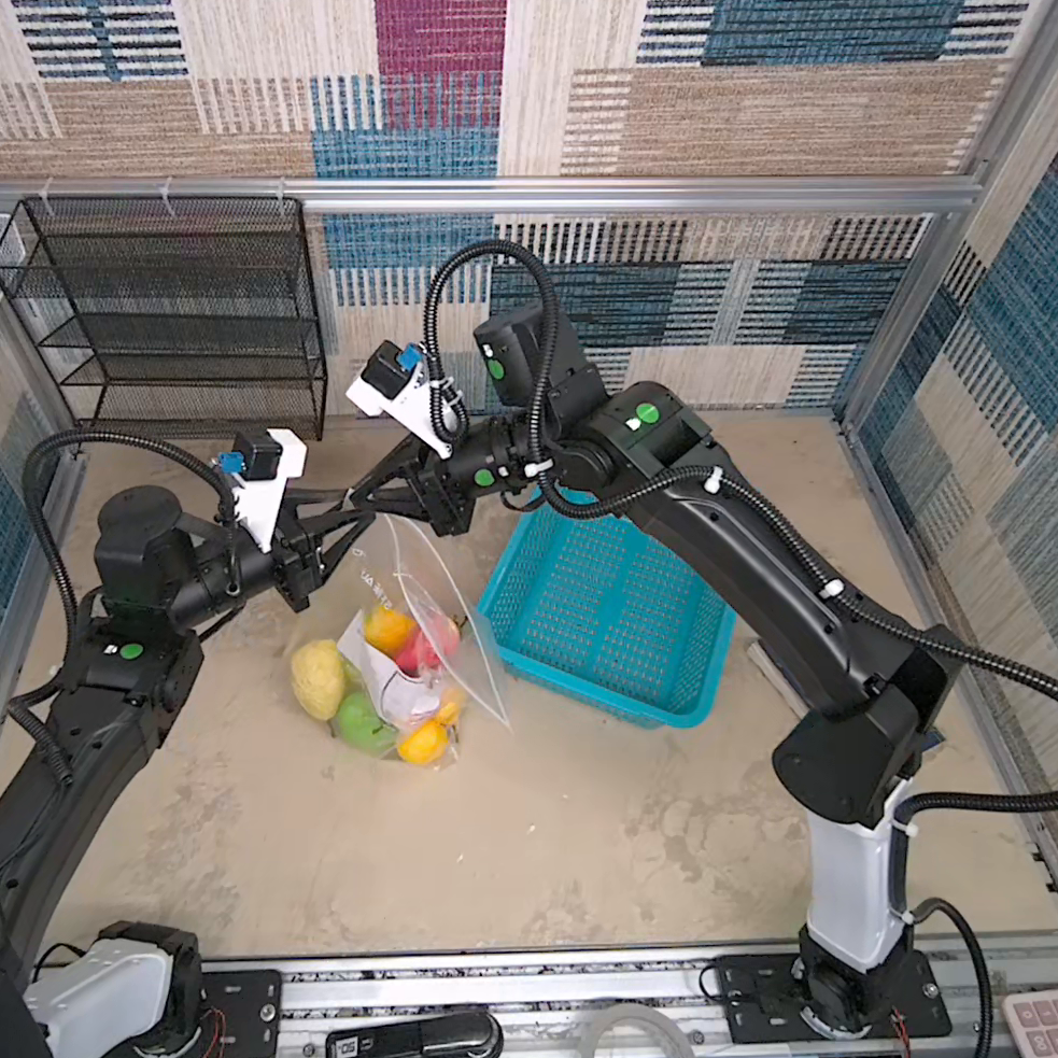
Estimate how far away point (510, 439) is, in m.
0.610
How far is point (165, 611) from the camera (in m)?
0.580
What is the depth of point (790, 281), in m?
1.093
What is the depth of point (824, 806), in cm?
53.5
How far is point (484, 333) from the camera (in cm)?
57.9
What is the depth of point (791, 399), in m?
1.256
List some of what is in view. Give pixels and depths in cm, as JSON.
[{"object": "black wire mesh shelf", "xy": [136, 306], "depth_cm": 110.6}]
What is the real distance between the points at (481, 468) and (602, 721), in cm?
44.3
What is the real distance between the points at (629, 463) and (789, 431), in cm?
83.0
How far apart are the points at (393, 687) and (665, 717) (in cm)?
27.8
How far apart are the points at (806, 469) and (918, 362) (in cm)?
19.9
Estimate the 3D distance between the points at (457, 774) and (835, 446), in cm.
74.3
